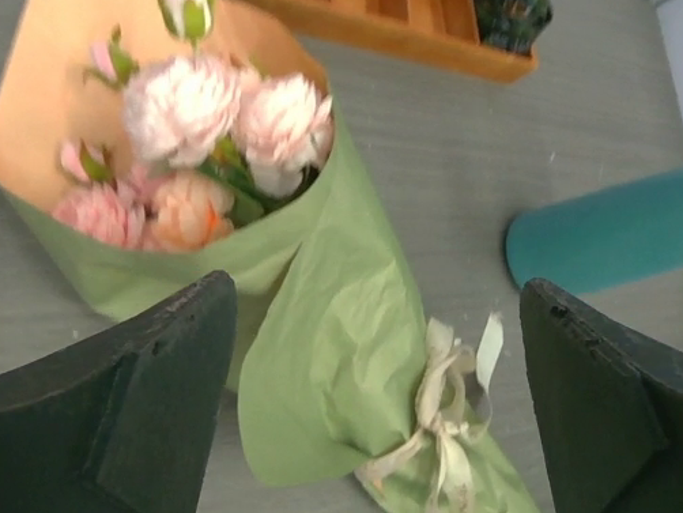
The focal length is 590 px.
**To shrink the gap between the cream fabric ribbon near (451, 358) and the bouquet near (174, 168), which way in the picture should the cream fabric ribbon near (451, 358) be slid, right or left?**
left

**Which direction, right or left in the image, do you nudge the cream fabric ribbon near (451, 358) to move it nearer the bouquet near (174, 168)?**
left

